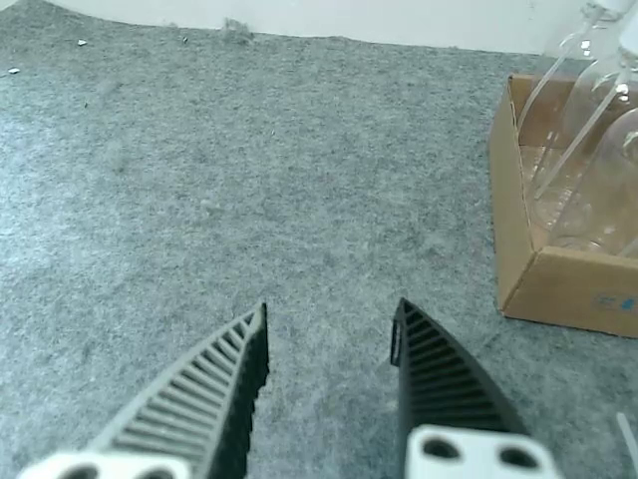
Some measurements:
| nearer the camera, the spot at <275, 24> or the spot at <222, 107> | the spot at <222, 107> |
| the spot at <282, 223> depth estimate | 30.3 cm |
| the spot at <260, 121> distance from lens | 38.3 cm |
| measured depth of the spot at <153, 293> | 27.1 cm |
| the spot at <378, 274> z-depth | 27.0 cm |
